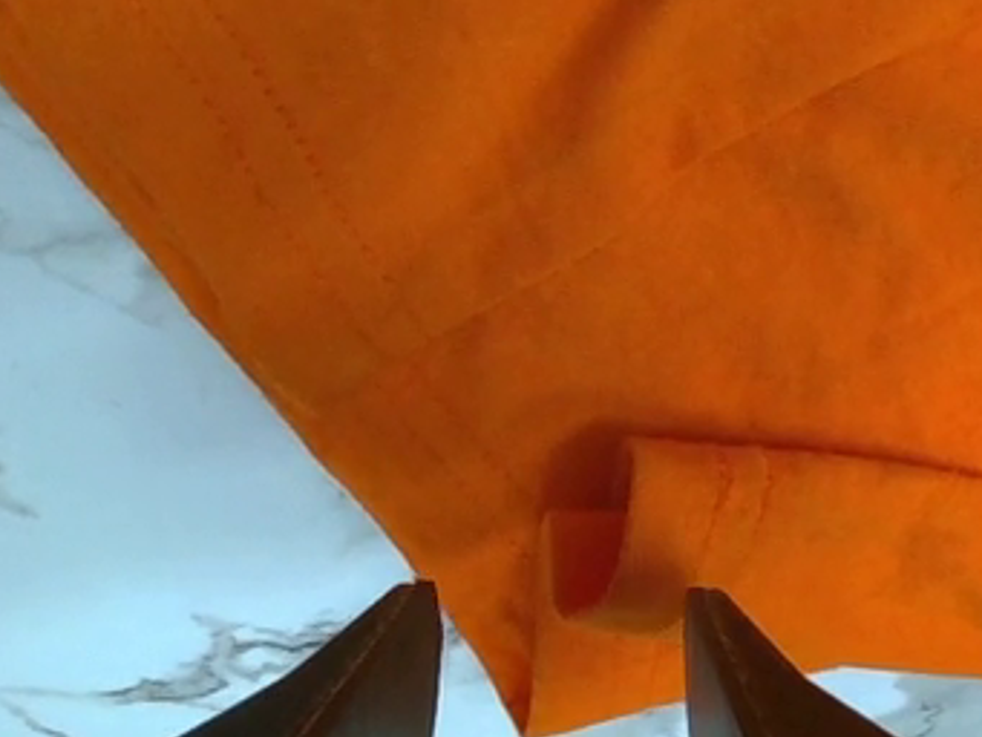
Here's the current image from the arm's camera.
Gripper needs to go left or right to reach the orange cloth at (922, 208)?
Right
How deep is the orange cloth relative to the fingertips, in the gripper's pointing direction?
4.0 centimetres
